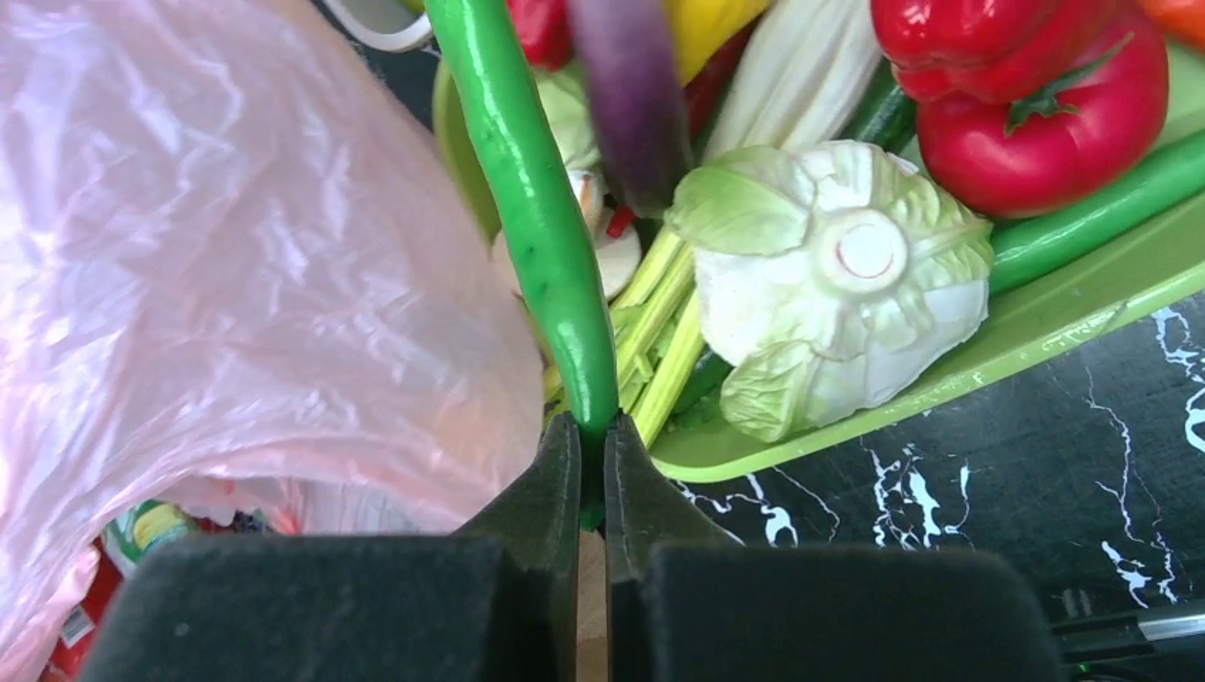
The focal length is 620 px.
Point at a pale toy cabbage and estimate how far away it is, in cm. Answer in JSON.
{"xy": [843, 255], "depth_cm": 22.1}
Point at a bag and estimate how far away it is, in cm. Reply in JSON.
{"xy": [269, 355], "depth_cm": 19.8}
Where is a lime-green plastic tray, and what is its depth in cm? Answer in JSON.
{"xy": [1140, 273], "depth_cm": 21.8}
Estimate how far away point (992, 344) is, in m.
0.244
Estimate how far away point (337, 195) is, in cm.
22.3
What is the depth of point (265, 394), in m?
0.194
